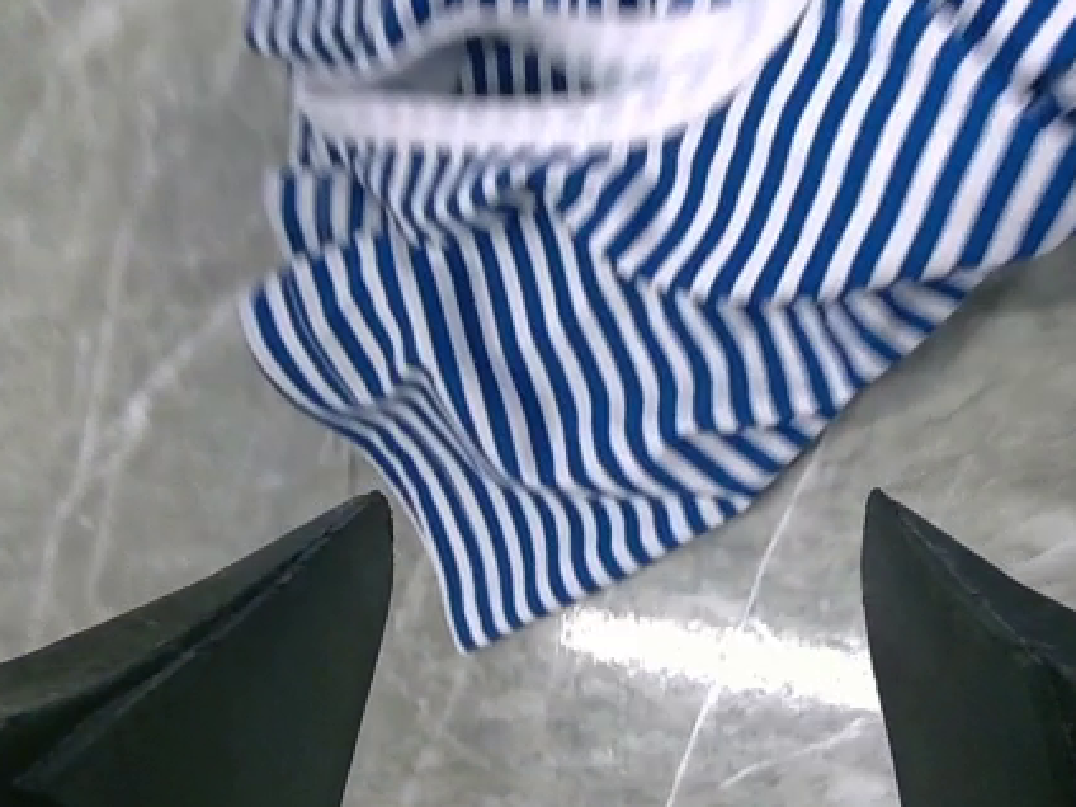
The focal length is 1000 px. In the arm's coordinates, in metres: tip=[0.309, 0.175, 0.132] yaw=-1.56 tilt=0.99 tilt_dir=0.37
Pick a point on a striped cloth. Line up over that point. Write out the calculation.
Striped cloth: at (706, 85)
Spot straight below the gripper: (868, 479)
Error right in the image ≈ -0.024 m
Error up in the image ≈ 0.092 m
Image right, in the arm's axes = (cos(yaw), sin(yaw)) = (cos(-1.56), sin(-1.56)) = (0.011, -1.000)
Image up, in the arm's axes = (-sin(yaw), cos(yaw)) = (1.000, 0.011)
Move = error right · image right + error up · image up = -0.024 · (0.011, -1.000) + 0.092 · (1.000, 0.011) = (0.092, 0.025) m
Goal = tip + move = (0.309, 0.175) + (0.092, 0.025) = (0.401, 0.200) m
Length of the move = √(0.092² + 0.025²) = 0.095 m
Lined up already (within 0.02 m)? 0.095 ≥ 0.02, so no
